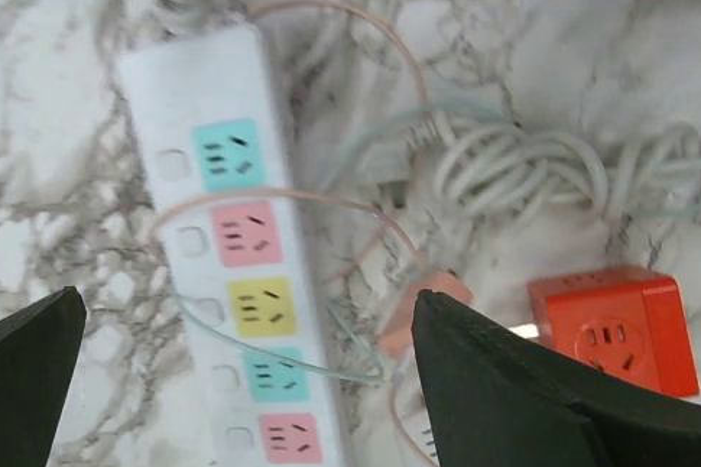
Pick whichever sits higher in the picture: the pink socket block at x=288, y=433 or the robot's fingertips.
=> In the picture, the robot's fingertips appear higher than the pink socket block at x=288, y=433.
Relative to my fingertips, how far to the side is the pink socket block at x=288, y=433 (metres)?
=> Probably 0.015 metres to the right.
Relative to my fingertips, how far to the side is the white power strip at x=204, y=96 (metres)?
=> Probably 0.028 metres to the left.
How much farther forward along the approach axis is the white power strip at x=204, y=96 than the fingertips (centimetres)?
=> Still 15.2 centimetres.
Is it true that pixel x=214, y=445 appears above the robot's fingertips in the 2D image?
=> No.
